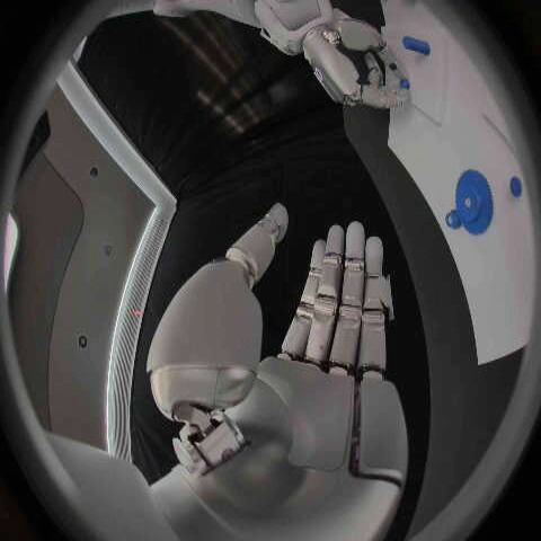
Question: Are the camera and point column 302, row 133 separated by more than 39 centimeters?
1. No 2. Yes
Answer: 2.

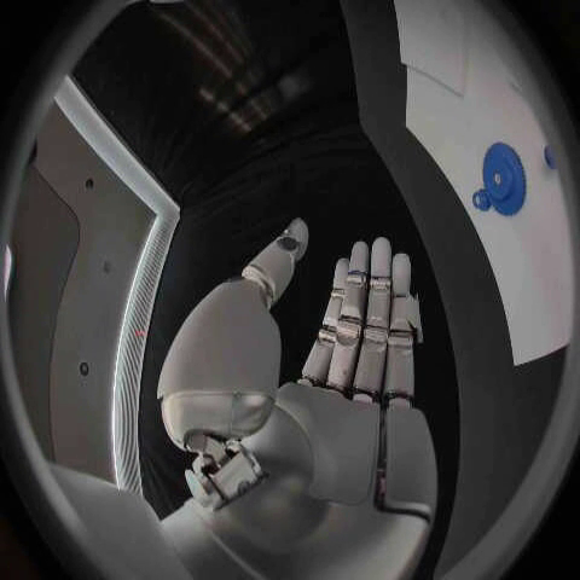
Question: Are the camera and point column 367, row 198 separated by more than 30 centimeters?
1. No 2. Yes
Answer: 2.

